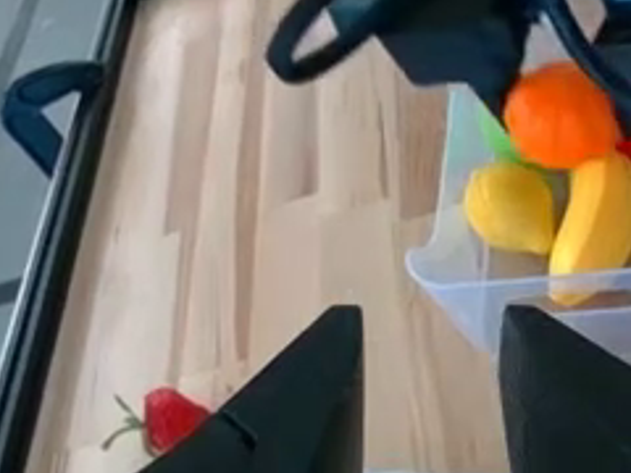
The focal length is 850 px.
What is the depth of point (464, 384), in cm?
40.9
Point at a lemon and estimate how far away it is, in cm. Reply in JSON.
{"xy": [506, 198], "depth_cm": 41.2}
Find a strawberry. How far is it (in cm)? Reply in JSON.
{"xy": [172, 413], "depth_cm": 44.5}
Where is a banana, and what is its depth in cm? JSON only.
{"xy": [606, 185], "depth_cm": 39.2}
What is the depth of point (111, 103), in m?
0.708
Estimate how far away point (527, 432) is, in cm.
9.3
